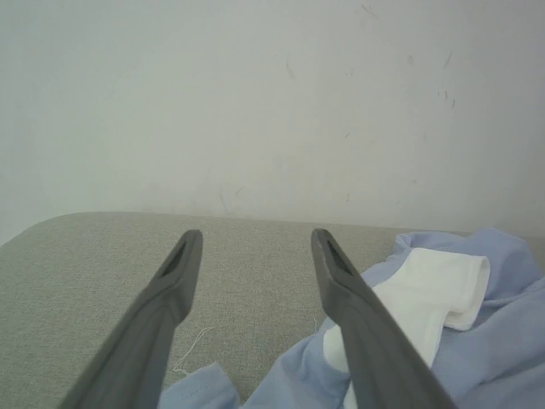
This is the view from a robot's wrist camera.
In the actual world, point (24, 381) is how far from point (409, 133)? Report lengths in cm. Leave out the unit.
61.9
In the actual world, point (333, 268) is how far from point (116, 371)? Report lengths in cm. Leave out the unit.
6.1
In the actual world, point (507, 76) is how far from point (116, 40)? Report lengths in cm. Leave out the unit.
67.9
